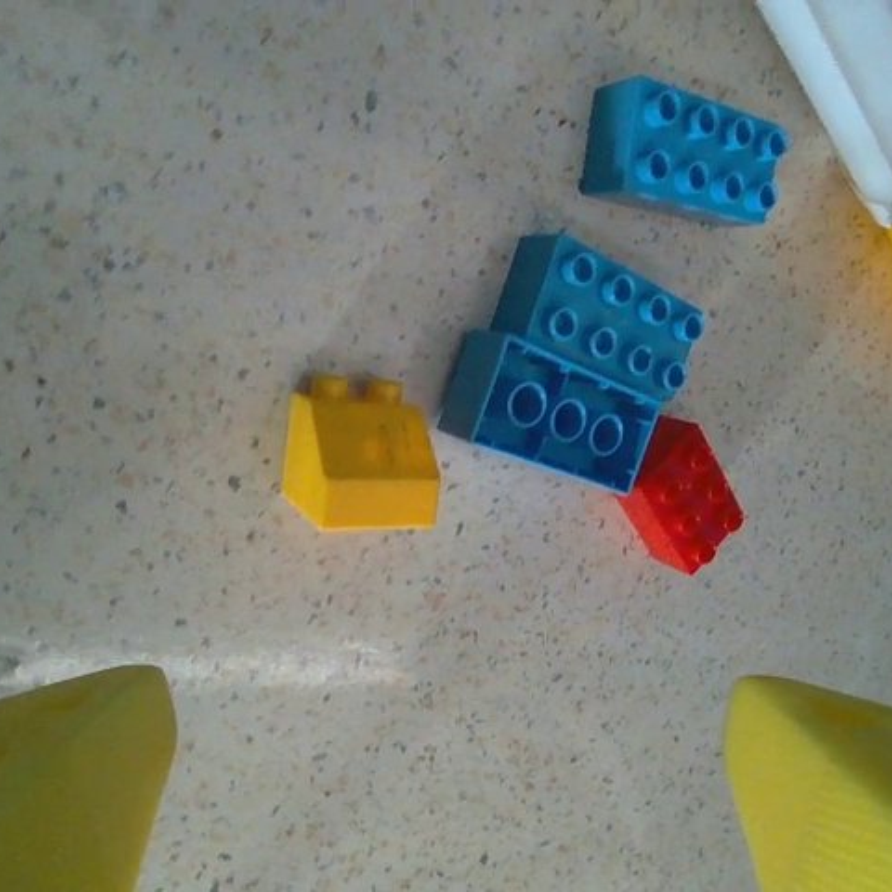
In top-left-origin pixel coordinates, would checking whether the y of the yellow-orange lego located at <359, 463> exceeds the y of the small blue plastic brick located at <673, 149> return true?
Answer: Yes
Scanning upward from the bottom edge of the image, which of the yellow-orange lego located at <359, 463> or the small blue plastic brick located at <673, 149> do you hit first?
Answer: The yellow-orange lego
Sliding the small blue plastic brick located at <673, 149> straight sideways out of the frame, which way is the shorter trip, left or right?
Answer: Right
